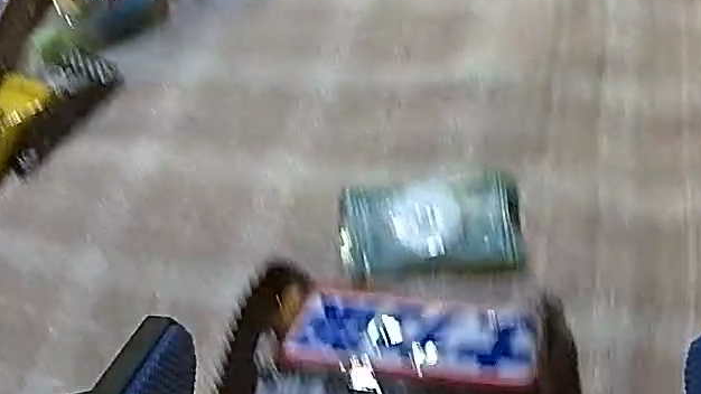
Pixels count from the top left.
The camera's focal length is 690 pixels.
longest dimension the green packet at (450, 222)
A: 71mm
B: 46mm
B
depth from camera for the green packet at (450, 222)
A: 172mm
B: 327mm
A
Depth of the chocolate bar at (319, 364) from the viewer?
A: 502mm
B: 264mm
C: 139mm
C
